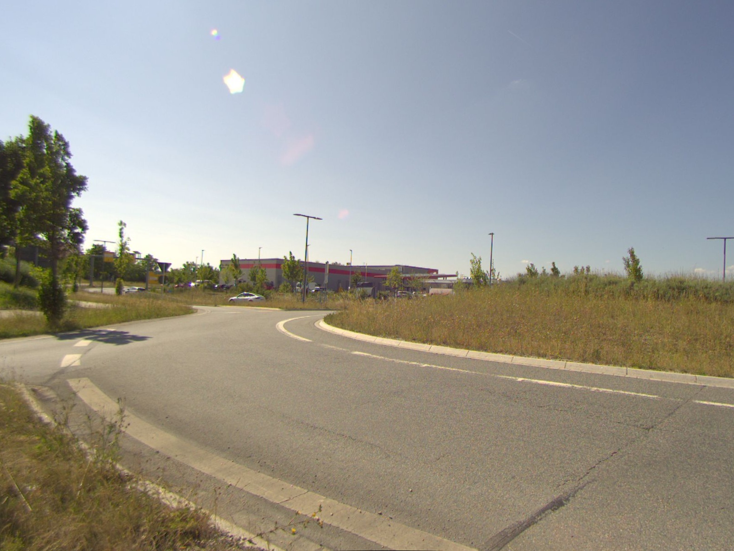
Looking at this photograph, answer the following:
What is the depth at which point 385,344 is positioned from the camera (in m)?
10.4

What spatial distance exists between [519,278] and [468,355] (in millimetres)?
10547

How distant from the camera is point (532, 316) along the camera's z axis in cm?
1257

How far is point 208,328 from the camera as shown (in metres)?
13.4

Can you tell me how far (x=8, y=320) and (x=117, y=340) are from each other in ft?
16.3

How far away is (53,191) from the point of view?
46.2ft

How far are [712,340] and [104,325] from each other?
52.6 feet

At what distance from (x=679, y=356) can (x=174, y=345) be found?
9.86m

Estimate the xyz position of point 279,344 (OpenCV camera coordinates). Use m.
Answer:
(-1.93, 1.48, 10.17)

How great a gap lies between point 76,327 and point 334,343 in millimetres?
8103

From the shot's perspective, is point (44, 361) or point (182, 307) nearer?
point (44, 361)

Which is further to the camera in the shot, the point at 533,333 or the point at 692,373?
the point at 533,333

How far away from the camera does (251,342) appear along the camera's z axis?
10.5 meters

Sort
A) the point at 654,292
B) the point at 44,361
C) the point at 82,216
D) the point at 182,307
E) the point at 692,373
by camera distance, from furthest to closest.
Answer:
the point at 182,307, the point at 82,216, the point at 654,292, the point at 44,361, the point at 692,373

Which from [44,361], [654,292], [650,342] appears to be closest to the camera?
[44,361]

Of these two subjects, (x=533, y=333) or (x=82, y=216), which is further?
(x=82, y=216)

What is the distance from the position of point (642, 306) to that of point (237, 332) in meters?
10.9

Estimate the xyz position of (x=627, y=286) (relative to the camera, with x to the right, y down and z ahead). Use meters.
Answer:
(7.79, 0.31, 13.10)

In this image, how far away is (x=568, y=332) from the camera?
10504mm

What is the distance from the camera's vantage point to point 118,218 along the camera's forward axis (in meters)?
36.8

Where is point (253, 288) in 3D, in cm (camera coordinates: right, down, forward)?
(-1491, 169, 6091)

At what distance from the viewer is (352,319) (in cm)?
1409

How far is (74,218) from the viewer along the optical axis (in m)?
14.7
